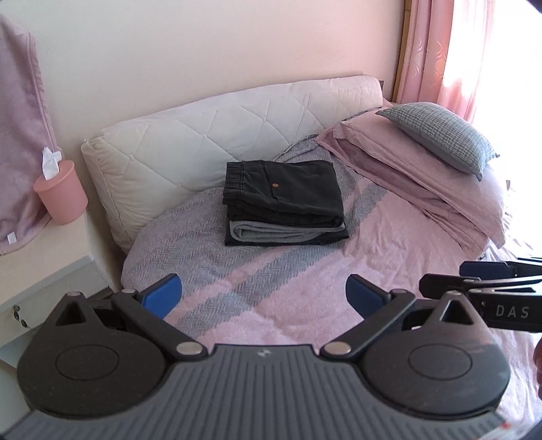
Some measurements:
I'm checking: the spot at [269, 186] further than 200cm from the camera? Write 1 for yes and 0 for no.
0
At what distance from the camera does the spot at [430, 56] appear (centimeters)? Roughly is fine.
Estimated at 121cm.
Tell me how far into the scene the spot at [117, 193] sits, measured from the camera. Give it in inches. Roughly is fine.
Close to 25in.
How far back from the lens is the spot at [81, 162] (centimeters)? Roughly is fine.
It's about 64cm away.
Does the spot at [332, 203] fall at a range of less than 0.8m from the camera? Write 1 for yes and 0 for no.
1
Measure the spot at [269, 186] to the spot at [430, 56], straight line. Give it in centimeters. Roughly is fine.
Around 163cm.
